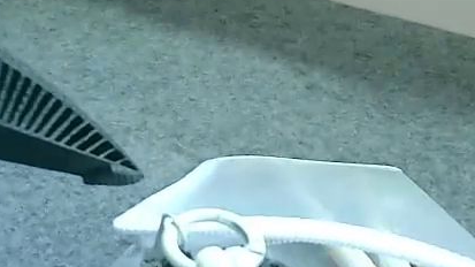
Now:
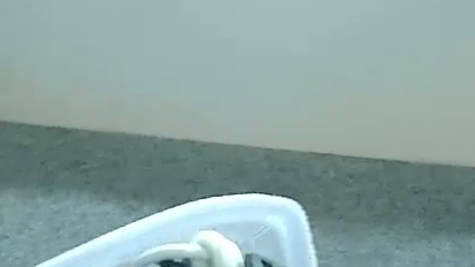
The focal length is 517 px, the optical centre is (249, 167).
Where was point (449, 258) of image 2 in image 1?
out of view
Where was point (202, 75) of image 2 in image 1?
out of view
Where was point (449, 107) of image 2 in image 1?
out of view
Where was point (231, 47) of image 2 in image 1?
out of view
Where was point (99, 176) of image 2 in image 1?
[270, 33]
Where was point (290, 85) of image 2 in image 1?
out of view
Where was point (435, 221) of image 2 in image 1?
out of view
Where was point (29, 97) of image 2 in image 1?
out of view
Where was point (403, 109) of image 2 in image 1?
out of view
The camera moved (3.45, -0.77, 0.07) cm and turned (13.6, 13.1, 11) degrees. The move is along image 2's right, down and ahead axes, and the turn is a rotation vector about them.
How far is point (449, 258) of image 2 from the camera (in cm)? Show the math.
Same point in image 1: out of view, so can't triangulate
Estimated depth ≈ 39.3 cm
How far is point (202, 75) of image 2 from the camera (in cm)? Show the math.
Same point in image 1: out of view, so can't triangulate
Estimated depth ≈ 48.7 cm
